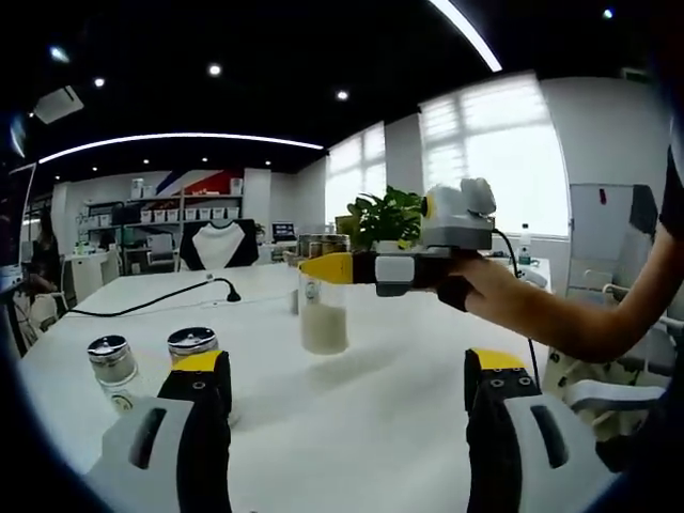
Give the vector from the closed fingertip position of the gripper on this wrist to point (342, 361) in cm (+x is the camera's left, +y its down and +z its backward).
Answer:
(0.6, 8.9, -14.7)

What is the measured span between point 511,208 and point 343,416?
235.2cm

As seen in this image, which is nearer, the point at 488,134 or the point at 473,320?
the point at 473,320

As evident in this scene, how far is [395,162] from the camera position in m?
2.873

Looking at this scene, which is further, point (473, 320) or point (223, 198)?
point (223, 198)

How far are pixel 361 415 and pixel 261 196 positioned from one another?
17.657ft

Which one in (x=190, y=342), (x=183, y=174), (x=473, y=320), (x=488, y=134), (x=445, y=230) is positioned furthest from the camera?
(x=183, y=174)

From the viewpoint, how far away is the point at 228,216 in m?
4.343

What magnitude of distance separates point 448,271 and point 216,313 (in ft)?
1.479

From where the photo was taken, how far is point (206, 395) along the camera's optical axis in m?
0.061

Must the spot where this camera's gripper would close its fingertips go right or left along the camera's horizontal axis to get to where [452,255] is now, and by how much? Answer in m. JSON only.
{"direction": "right", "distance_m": 0.094}

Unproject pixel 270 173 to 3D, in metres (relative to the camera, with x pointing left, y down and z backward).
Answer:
(1.951, -2.026, -5.101)

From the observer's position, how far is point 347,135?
12.087 ft

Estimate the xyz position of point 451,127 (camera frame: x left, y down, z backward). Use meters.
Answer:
(-1.215, -1.516, -2.166)

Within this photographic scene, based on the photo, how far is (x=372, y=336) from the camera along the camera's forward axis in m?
0.349

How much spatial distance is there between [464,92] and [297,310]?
9.641 feet

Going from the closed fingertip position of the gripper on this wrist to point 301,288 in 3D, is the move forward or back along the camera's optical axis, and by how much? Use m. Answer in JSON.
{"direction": "forward", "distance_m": 0.097}

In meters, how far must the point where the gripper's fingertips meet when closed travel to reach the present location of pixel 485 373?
0.080

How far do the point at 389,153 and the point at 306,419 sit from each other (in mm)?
3272

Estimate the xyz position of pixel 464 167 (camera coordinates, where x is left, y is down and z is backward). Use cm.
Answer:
(-128.0, -97.9, -213.6)

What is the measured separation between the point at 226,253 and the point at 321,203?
3.651 m

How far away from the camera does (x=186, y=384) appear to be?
0.064 metres

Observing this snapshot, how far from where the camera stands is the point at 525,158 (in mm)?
1557

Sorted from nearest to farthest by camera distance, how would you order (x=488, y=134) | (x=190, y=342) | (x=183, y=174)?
(x=190, y=342) → (x=488, y=134) → (x=183, y=174)

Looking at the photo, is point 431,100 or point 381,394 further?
point 431,100

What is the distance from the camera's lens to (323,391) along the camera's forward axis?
0.208 meters

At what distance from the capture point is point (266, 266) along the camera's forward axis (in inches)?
43.07
